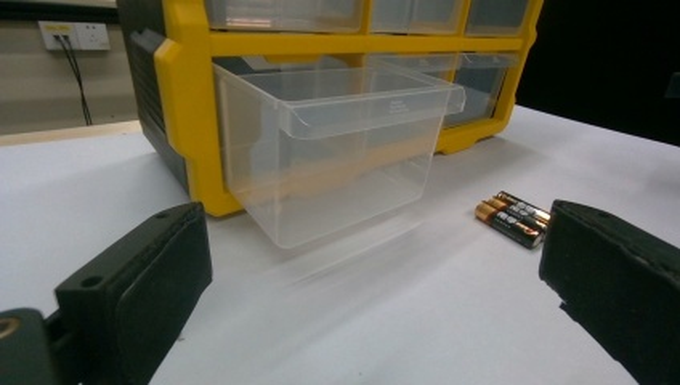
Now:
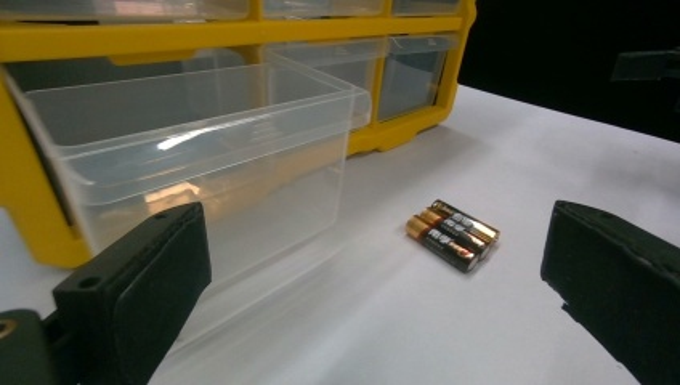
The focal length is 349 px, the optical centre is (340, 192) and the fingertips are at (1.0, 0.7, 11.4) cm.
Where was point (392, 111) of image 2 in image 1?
[455, 120]
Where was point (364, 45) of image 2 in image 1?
[441, 59]
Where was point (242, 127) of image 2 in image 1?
[381, 101]
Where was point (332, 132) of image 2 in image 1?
[433, 115]
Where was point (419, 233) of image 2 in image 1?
[487, 215]
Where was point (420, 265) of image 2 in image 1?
[490, 240]
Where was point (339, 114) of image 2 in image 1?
[438, 102]
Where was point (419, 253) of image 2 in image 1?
[487, 231]
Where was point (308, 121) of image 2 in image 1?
[422, 103]
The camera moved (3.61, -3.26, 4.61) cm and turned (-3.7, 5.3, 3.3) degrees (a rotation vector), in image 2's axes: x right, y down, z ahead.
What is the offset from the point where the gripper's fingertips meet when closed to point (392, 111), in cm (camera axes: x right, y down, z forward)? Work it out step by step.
Match in image 1: (455, 120)
Lens distortion: small
Corrected for the turn = (455, 120) rotated by (3.7, -5.3, -3.3) degrees = (417, 93)
Parallax in x = 417 - 392 = 25 px
Pixels from centre = 417 - 340 = 77 px
Depth = (focal length × move right - pixels from centre × move ahead) / parallax = (349 × 3.61 - 77 × 4.61) / 25 = (1259.89 - 354.97) / 25 = 904.92 / 25 = 36.2 cm
Right of the camera = (x - centre x) × depth / focal length = (392 - 340) × 36.2 / 349 = 5.4 cm
Down from the camera = (y - centre y) × depth / focal length = (111 - 192) × 36.2 / 349 = -8.4 cm
Offset = (right, down, depth) - fingertips = (5.4, -8.4, 36.2) - (1.0, 0.7, 11.4) = (4.4, -9.1, 24.8) cm
Would closing now pinch that exact spot? no
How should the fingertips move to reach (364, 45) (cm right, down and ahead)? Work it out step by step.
Match in image 1: (441, 59)
Lens distortion: small
Corrected for the turn = (441, 59) rotated by (3.7, -5.3, -3.3) degrees = (401, 31)
Parallax in x = 401 - 364 = 37 px
Pixels from centre = 401 - 340 = 61 px
Depth = (focal length × move right - pixels from centre × move ahead) / parallax = (349 × 3.61 - 61 × 4.61) / 37 = (1259.89 - 281.21) / 37 = 978.68 / 37 = 26.5 cm
Right of the camera = (x - centre x) × depth / focal length = (364 - 340) × 26.5 / 349 = 1.8 cm
Down from the camera = (y - centre y) × depth / focal length = (45 - 192) × 26.5 / 349 = -11.2 cm
Offset = (right, down, depth) - fingertips = (1.8, -11.2, 26.5) - (1.0, 0.7, 11.4) = (0.8, -11.9, 15.1) cm
Would closing now pinch that exact spot? no
